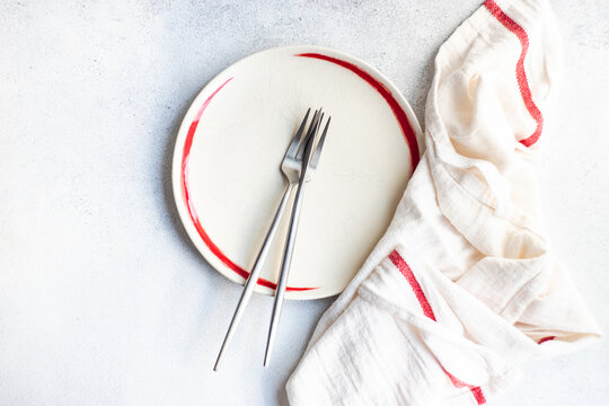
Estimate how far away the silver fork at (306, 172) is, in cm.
46.7
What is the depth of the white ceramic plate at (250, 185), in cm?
48.6
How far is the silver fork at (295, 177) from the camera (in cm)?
47.4
